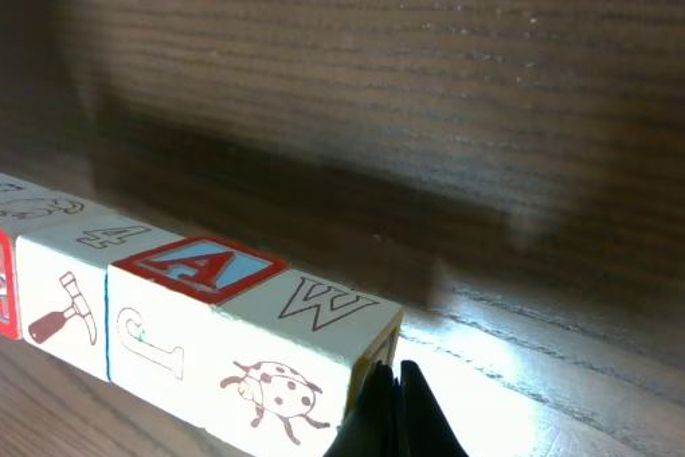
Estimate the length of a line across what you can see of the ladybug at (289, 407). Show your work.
True span ≈ 2.1 cm
Opposite edges: (238, 376), (323, 428)
Span in the image = √((323 - 238)² + (428 - 376)²) = 100 px
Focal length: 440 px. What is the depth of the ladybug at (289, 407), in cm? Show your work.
Depth = focal length × true span / span in the image = 440 × 2.1 / 100 = 9.2 cm
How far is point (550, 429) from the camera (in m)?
0.119
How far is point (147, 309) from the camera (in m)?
0.097
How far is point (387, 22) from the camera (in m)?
0.118
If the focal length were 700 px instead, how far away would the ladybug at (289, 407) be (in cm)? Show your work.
Depth = focal length × true span / span in the image = 700 × 2.1 / 100 = 14.7 cm
